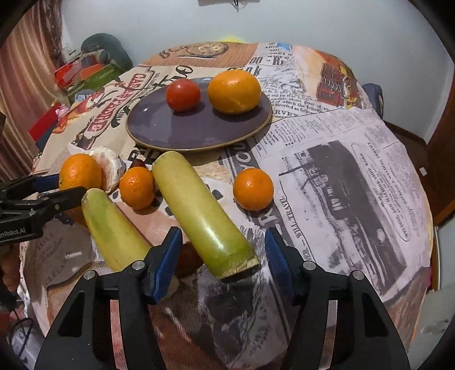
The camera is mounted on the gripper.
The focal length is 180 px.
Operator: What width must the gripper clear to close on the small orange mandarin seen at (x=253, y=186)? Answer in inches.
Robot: Roughly 1.3 inches.
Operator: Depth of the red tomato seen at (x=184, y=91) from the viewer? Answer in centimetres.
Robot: Roughly 19.7 centimetres.
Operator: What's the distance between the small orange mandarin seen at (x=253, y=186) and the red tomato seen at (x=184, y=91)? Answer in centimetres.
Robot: Roughly 15.6 centimetres.
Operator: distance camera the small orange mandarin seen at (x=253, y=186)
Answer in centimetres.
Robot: Roughly 13.2 centimetres.
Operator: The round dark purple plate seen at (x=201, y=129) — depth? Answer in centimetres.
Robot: Roughly 20.3 centimetres.
